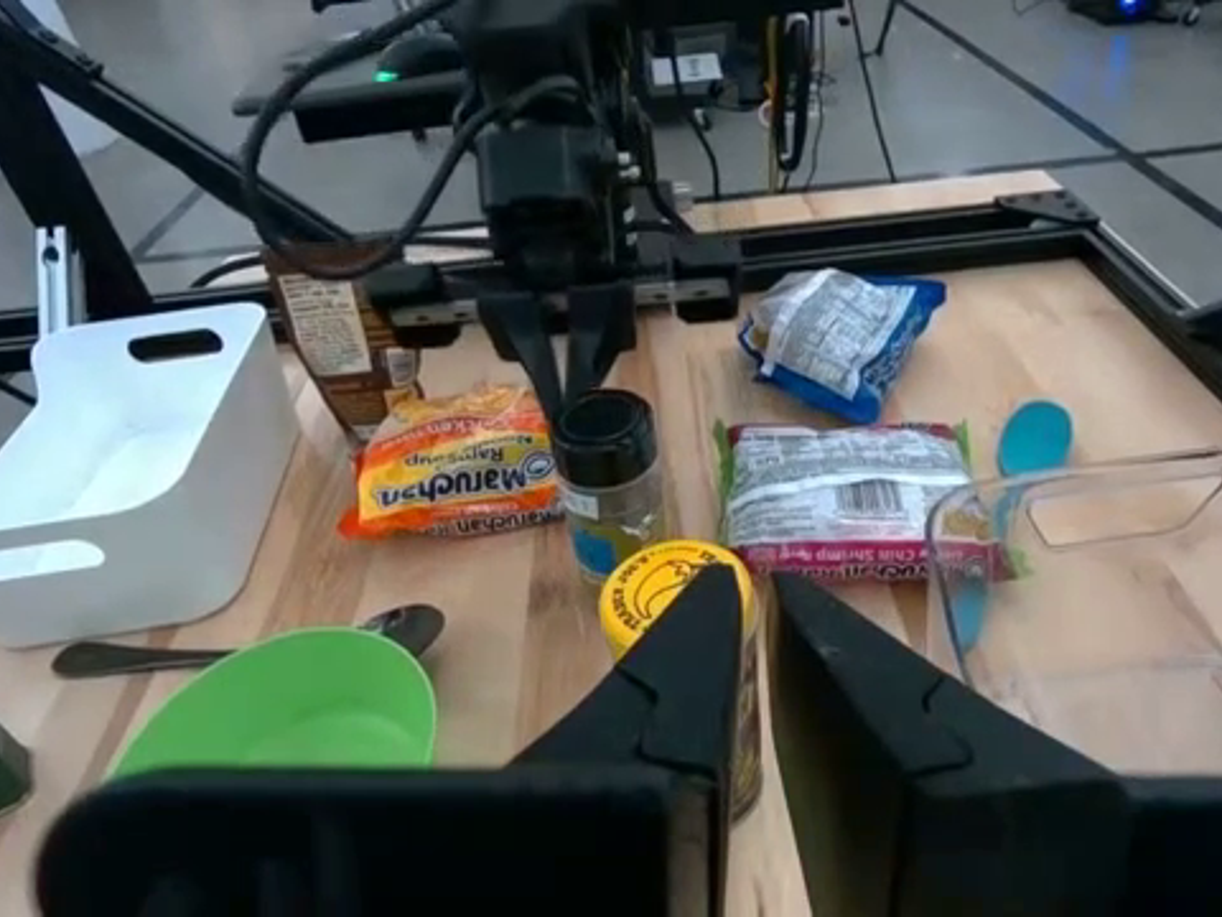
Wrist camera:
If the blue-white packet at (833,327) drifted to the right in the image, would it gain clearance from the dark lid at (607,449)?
yes

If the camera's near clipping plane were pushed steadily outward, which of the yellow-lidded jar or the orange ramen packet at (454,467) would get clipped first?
the yellow-lidded jar

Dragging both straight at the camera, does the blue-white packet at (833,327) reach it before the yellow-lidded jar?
no

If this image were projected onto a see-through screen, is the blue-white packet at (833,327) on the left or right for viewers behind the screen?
left

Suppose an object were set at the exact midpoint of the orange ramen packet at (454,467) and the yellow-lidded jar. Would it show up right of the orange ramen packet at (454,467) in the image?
yes

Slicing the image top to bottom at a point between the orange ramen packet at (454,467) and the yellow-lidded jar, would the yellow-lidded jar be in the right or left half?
right

